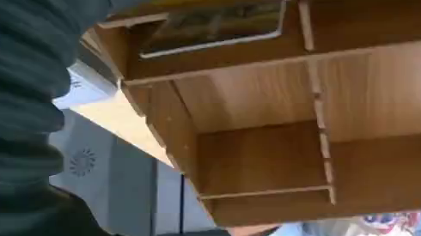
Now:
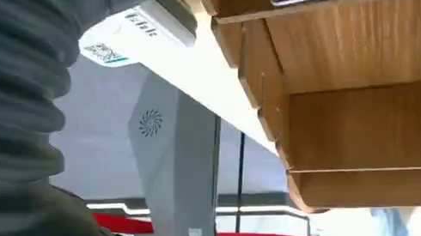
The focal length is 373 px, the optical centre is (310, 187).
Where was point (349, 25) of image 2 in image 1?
[238, 81]
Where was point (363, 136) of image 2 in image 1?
[259, 166]
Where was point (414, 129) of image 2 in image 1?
[297, 159]
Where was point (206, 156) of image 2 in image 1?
[144, 195]
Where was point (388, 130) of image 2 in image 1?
[278, 161]
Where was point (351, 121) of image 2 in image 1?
[249, 155]
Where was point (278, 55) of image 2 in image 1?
[185, 104]
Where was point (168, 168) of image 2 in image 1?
[103, 209]
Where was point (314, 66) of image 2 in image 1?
[215, 112]
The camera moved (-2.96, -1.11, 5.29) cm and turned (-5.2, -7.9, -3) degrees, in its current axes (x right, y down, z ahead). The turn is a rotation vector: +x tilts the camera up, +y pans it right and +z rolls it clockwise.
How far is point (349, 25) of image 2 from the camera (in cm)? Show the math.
In image 1: (238, 81)
Lens distortion: small
Without the rotation = (238, 81) rotated by (5.2, 7.9, 3) degrees = (295, 43)
Parallax in x = 295 - 349 = -54 px
Pixels from centre = 295 - 310 = -15 px
Depth = (focal length * move right - pixels from centre * move ahead) / parallax = (373 * (-2.96) - (-15) * 5.29) / (-54) = (-1104.08 - (-79.35)) / (-54) = -1024.73 / (-54) = 19.0 cm
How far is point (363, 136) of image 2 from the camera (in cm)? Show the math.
In image 1: (259, 166)
Lens distortion: small
Without the rotation = (259, 166) rotated by (5.2, 7.9, 3) degrees = (313, 131)
Parallax in x = 313 - 363 = -50 px
Pixels from centre = 313 - 310 = 3 px
Depth = (focal length * move right - pixels from centre * move ahead) / parallax = (373 * (-2.96) - 3 * 5.29) / (-50) = (-1104.08 - 15.87) / (-50) = -1119.95 / (-50) = 22.4 cm
